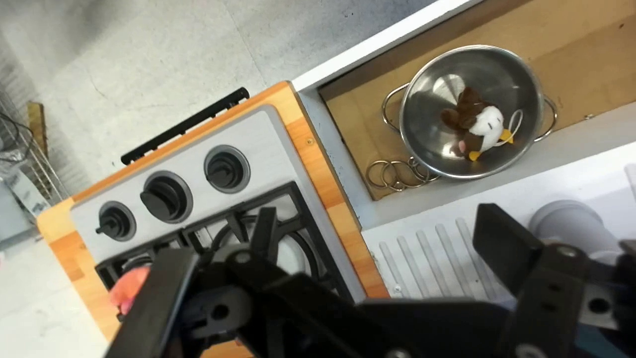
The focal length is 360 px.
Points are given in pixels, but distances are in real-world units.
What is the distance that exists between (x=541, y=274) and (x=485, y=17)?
0.328 m

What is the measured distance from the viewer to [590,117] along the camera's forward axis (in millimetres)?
360

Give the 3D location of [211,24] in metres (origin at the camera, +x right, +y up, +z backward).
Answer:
(-0.268, 0.396, -0.927)

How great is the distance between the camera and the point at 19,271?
1.285 meters

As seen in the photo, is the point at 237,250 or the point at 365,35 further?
the point at 365,35

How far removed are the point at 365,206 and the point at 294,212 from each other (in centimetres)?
9.6

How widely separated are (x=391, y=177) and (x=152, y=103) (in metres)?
0.840

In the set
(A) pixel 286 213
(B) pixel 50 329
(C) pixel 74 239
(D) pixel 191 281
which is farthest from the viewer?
(B) pixel 50 329

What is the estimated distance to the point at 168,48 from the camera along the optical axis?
97.1cm

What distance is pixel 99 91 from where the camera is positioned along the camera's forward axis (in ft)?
3.453

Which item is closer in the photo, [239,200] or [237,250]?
[237,250]

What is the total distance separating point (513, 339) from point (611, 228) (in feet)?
0.963

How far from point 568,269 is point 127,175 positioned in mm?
407

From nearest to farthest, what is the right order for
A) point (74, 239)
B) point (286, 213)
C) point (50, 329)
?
point (286, 213)
point (74, 239)
point (50, 329)

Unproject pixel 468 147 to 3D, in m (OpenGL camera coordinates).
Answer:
(0.149, 0.032, -0.359)

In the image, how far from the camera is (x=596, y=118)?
35.5cm

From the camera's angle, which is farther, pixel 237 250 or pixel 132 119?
pixel 132 119

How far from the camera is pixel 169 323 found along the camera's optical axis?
0.278ft

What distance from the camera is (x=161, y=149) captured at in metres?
0.384

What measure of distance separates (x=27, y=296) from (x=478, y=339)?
1.677 meters

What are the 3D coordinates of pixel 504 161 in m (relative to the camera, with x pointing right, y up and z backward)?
(0.174, 0.017, -0.340)

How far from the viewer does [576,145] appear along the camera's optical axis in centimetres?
31.7

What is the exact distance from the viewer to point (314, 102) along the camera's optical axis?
383mm
